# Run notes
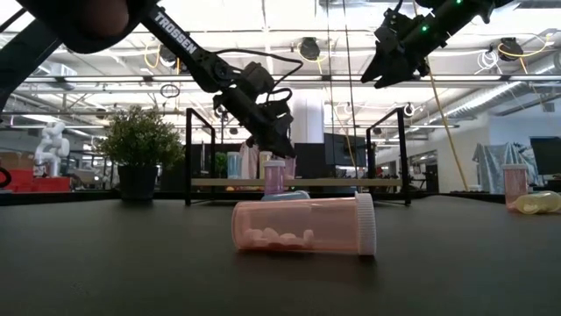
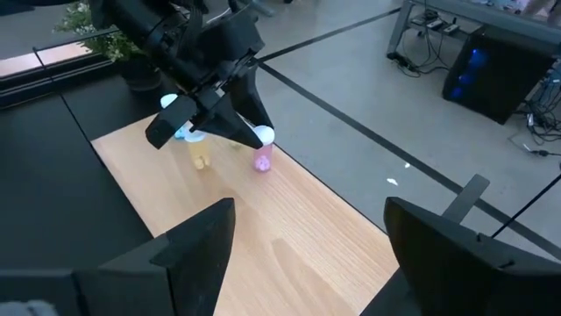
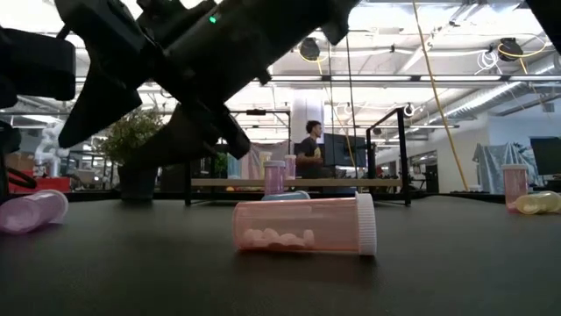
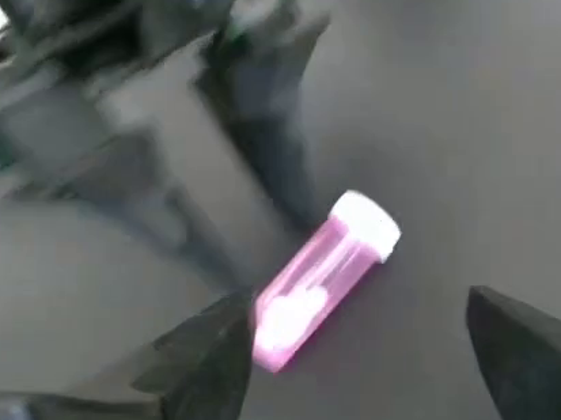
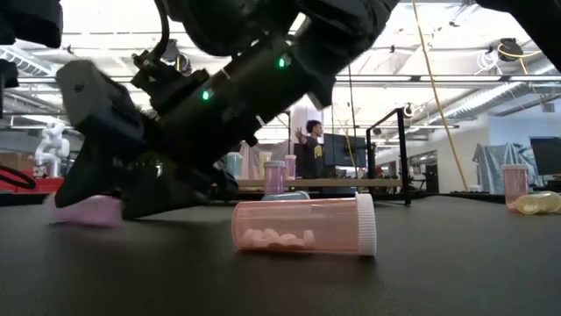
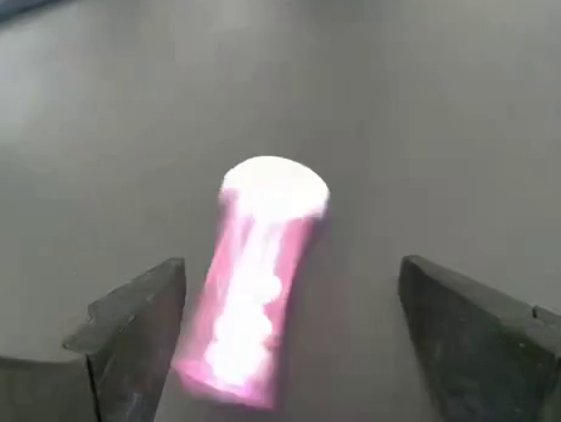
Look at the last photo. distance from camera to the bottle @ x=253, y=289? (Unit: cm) 10.8
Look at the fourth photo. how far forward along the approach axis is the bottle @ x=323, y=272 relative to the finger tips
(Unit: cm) 4.8
